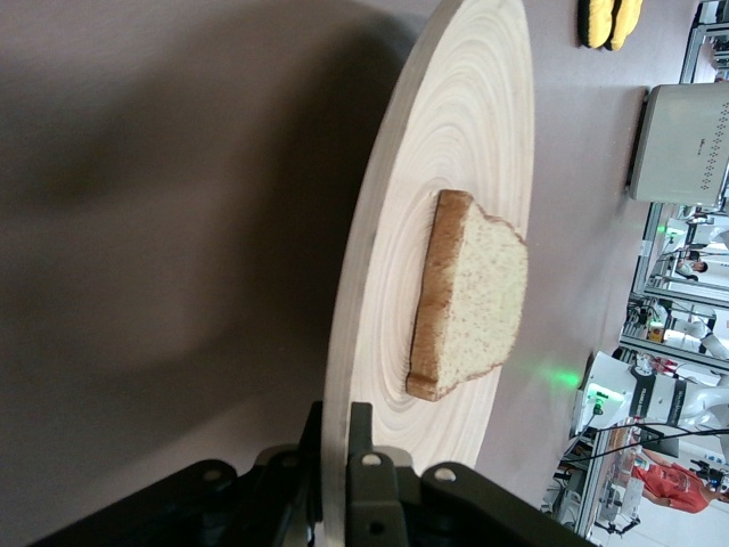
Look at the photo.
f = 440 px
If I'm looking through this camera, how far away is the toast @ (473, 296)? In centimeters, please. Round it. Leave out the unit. 25
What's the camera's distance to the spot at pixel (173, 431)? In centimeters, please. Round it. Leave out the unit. 17
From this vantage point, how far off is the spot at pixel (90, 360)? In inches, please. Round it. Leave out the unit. 6
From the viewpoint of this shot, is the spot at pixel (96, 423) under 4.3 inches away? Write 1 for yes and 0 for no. 0
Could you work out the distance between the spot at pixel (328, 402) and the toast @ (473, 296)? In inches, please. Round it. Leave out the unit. 6
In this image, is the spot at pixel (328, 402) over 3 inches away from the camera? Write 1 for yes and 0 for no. 1
